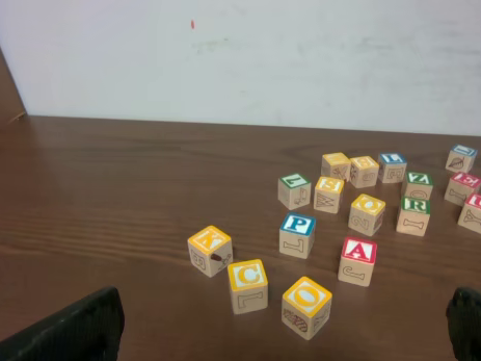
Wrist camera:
Lateral shift needed to align the end effector with the pale block at (210,243)?
A. left by 66 mm
B. right by 66 mm
A. left by 66 mm
For this image, determine the depth of the pale block at (210,243).
A. 311 mm
B. 617 mm
C. 1225 mm
A. 311 mm
